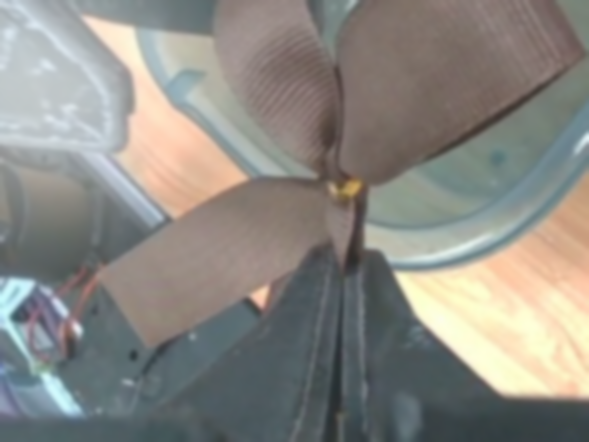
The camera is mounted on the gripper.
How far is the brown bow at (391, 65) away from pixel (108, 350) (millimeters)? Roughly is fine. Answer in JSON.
{"estimate_mm": 404}

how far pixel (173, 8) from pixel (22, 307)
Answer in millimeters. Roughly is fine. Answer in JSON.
{"estimate_mm": 387}

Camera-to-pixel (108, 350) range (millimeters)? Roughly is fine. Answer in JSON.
{"estimate_mm": 490}

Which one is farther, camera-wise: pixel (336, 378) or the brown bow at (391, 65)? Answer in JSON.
{"estimate": "brown bow at (391, 65)"}

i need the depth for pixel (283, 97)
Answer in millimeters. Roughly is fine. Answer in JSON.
{"estimate_mm": 116}

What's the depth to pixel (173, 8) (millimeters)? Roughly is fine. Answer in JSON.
{"estimate_mm": 199}

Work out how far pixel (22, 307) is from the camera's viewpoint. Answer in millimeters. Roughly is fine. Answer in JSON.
{"estimate_mm": 543}

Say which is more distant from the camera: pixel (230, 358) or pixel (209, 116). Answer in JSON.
{"estimate": "pixel (209, 116)"}

